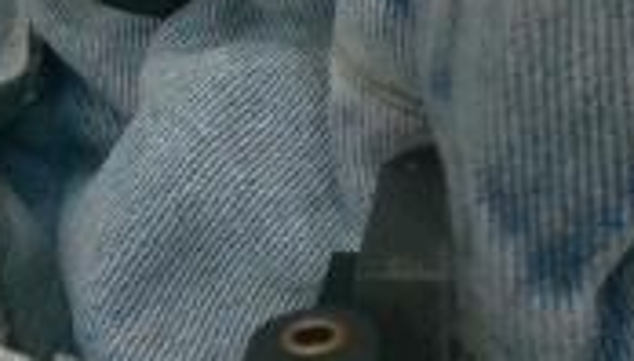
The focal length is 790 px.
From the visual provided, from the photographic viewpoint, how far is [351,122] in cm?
9.1

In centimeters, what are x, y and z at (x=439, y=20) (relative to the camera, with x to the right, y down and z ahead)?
(1.2, -1.5, 7.5)

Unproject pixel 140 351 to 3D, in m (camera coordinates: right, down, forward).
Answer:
(-0.020, 0.020, 0.100)

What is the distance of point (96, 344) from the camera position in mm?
102

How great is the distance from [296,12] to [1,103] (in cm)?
7.3

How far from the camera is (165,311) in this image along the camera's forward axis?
9.8 cm

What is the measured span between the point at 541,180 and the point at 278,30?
0.130 feet

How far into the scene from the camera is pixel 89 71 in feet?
0.390

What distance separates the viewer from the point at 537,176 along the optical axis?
2.77 inches

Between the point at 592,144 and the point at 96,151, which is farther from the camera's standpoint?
the point at 96,151

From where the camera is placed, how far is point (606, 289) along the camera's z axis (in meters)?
0.074

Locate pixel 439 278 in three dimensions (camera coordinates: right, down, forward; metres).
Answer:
(0.011, 0.009, 0.070)

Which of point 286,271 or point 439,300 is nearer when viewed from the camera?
point 439,300

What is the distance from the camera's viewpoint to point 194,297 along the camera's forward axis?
0.097 m

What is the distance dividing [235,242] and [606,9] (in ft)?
0.168

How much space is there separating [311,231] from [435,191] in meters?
0.018

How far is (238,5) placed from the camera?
0.096m

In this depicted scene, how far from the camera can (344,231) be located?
9.5 cm

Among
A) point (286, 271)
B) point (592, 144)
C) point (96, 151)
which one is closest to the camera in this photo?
point (592, 144)

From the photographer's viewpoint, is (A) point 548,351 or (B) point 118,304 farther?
(B) point 118,304

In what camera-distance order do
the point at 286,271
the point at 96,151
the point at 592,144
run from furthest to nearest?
1. the point at 96,151
2. the point at 286,271
3. the point at 592,144

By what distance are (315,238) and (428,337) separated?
0.090ft
